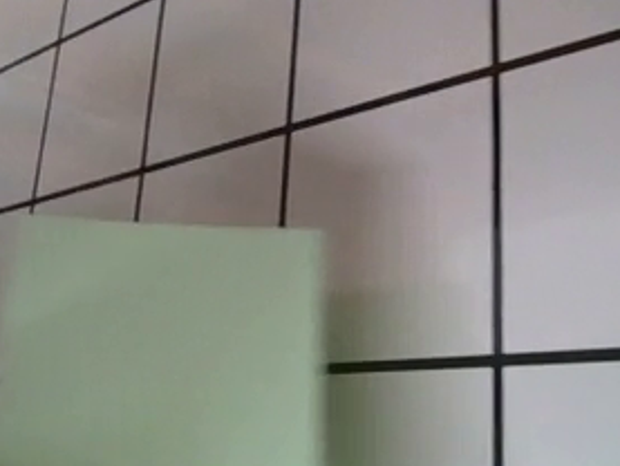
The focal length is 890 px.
Find the distance between the sheet seen at (168, 399) and the camera.
about 27 cm
In three-dimensional space, how far apart are the sheet seen at (168, 399) and the spot at pixel (121, 61)?
about 26 cm
How much distance separates the camera from the spot at pixel (121, 61)?
about 47 cm
